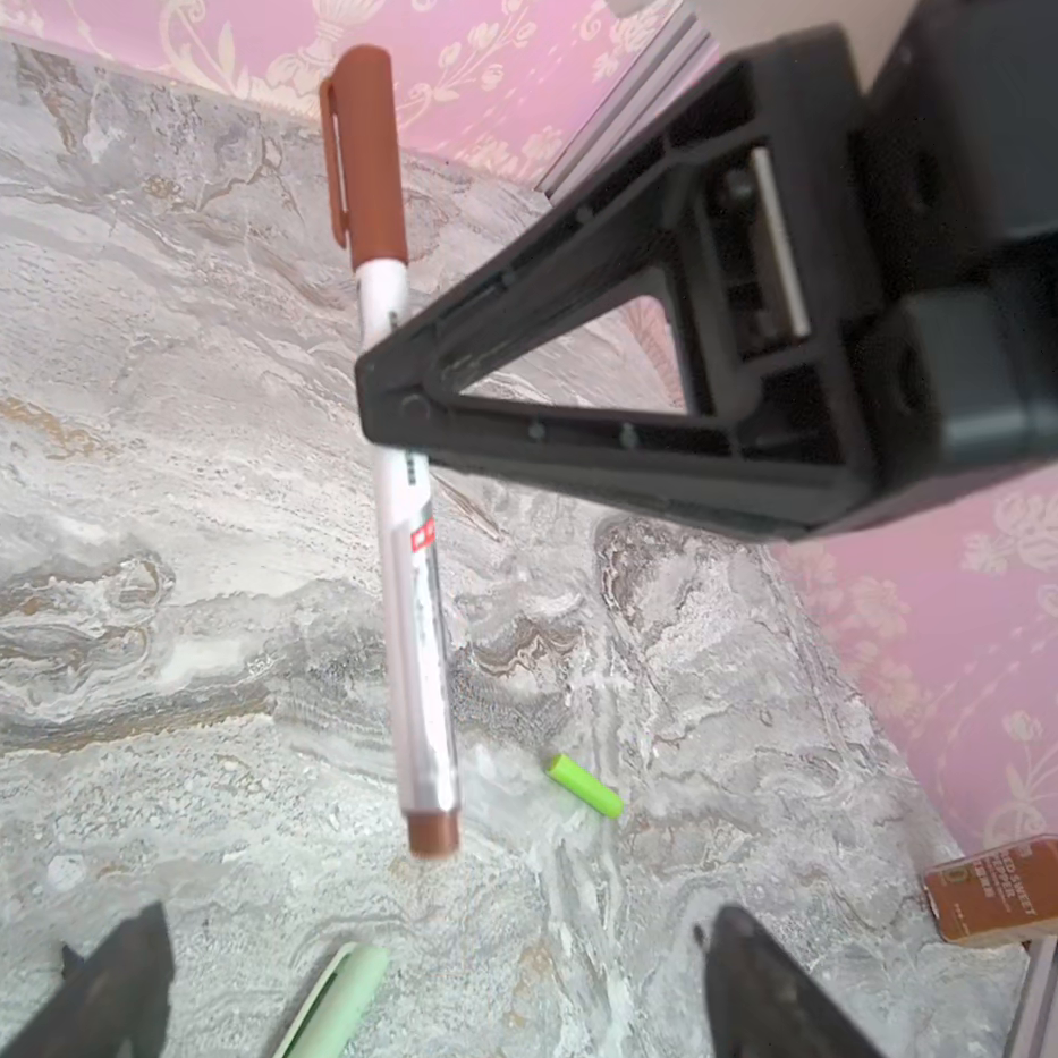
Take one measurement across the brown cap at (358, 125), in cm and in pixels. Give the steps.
Physical span ≈ 4.0 cm
Edges: (352, 48), (370, 260)
Span in pixels = √((370 − 352)² + (260 − 48)²) = 213 px
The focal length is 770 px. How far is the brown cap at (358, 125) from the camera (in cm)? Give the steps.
Depth = focal length × physical span ÷ span in pixels = 770 × 4.0 ÷ 213 = 14.5 cm
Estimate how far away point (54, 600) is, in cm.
27.3
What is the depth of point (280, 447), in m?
0.375
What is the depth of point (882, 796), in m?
0.537
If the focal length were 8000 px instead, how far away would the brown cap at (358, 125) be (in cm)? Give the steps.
Depth = focal length × physical span ÷ span in pixels = 8000 × 4.0 ÷ 213 = 150.2 cm
